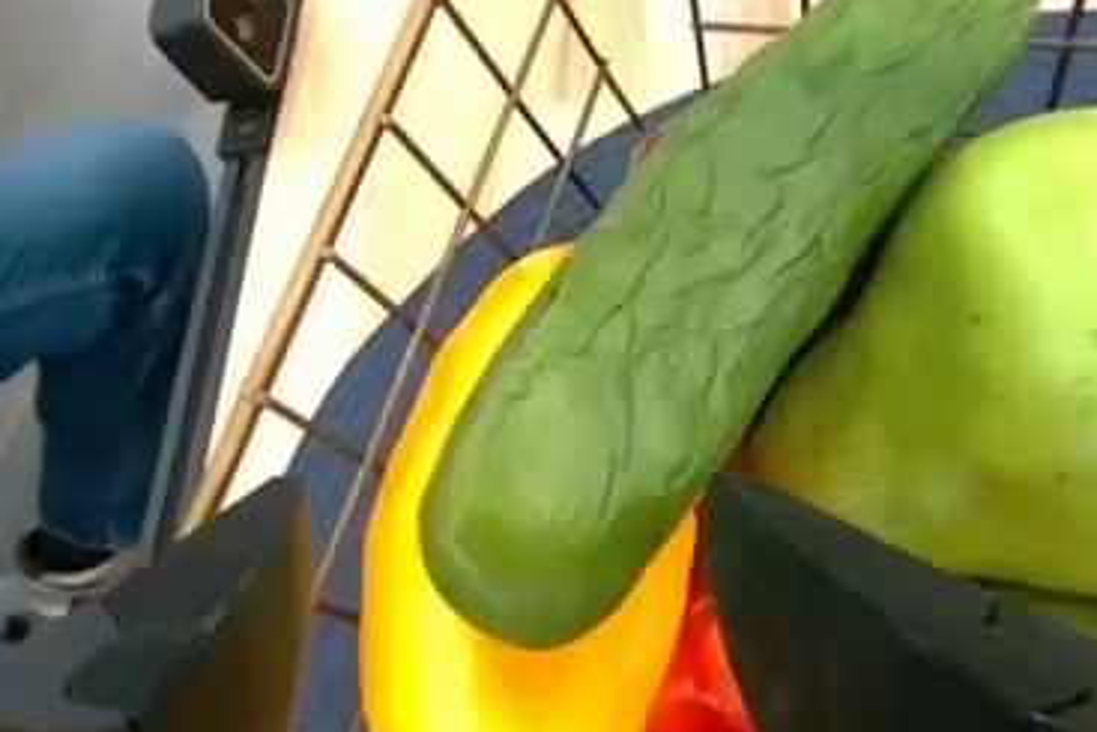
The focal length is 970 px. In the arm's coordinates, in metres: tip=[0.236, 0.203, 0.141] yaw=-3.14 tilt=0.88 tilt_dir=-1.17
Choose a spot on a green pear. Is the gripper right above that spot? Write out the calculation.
Green pear: pixel (1068, 413)
Spot straight below the gripper: (529, 528)
Error right in the picture ≈ 0.063 m
Error up in the picture ≈ 0.016 m
Picture right, in the arm's axes = (cos(yaw), sin(yaw)) = (cos(-3.14), sin(-3.14)) = (-1.000, -0.002)
Picture up, in the arm's axes = (-sin(yaw), cos(yaw)) = (0.002, -1.000)
Move = error right × picture right + error up × picture up = 0.063 × (-1.000, -0.002) + 0.016 × (0.002, -1.000) = (-0.063, -0.016) m
New position = tip + move = (0.236, 0.203) + (-0.063, -0.016) = (0.173, 0.187) m
Distance to move = √((-0.063)² + (-0.016)²) = 0.065 m
Lined up (within 0.02 m)? 0.065 ≥ 0.02, so no
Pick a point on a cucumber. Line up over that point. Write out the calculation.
Cucumber: pixel (668, 324)
Spot straight below the gripper: (529, 528)
Error right in the picture ≈ 0.017 m
Error up in the picture ≈ 0.027 m
Picture right, in the arm's axes = (cos(yaw), sin(yaw)) = (cos(-3.14), sin(-3.14)) = (-1.000, -0.002)
Picture up, in the arm's axes = (-sin(yaw), cos(yaw)) = (0.002, -1.000)
Move = error right × picture right + error up × picture up = 0.017 × (-1.000, -0.002) + 0.027 × (0.002, -1.000) = (-0.017, -0.027) m
New position = tip + move = (0.236, 0.203) + (-0.017, -0.027) = (0.219, 0.176) m
Distance to move = √((-0.017)² + (-0.027)²) = 0.032 m
Lined up to begin with (within 0.02 m)? 0.032 ≥ 0.02, so no
